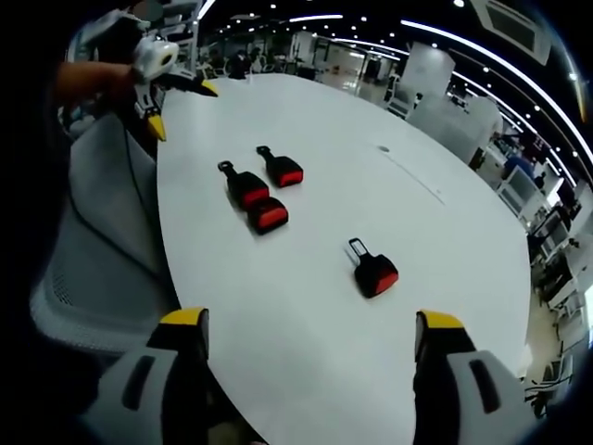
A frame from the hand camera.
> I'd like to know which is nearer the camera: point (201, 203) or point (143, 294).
Point (143, 294).
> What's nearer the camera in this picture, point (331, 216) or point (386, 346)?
Point (386, 346).
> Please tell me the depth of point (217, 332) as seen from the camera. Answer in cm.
18.2 cm.
